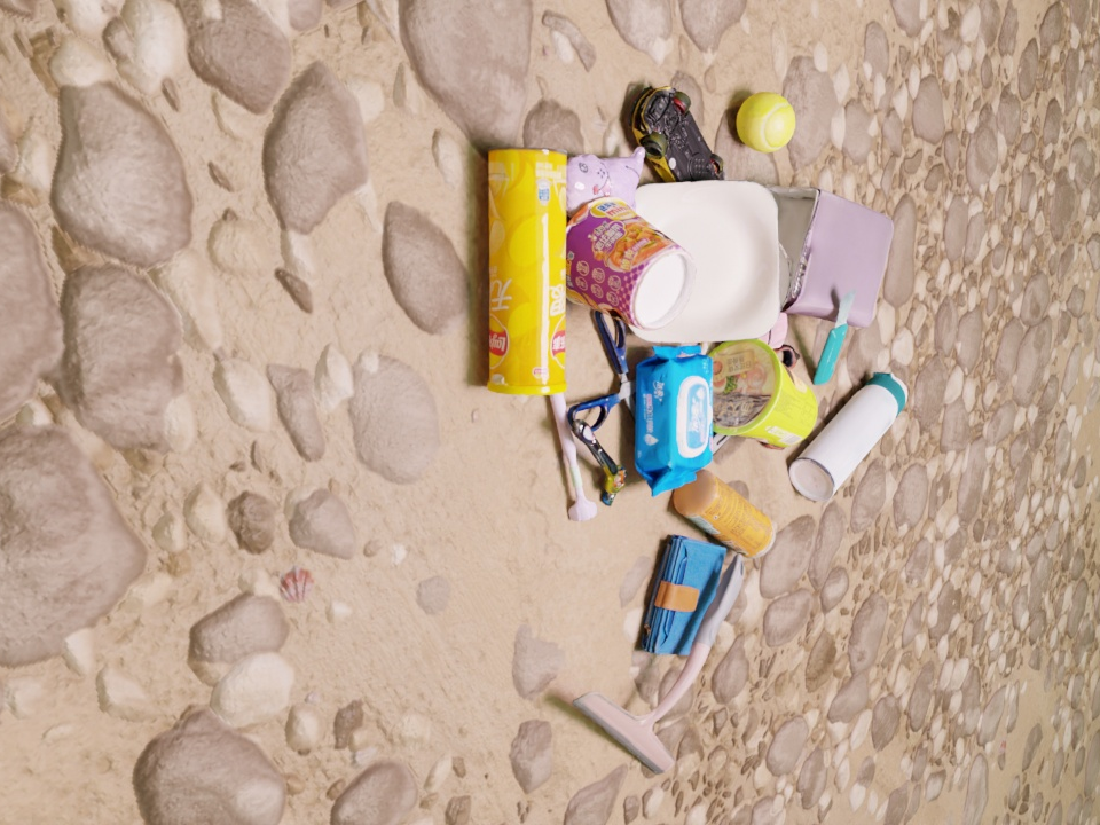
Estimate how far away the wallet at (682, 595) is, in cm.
119.6
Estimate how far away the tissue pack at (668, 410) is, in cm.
110.9
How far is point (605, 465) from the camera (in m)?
1.03
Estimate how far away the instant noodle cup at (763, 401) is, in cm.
118.7
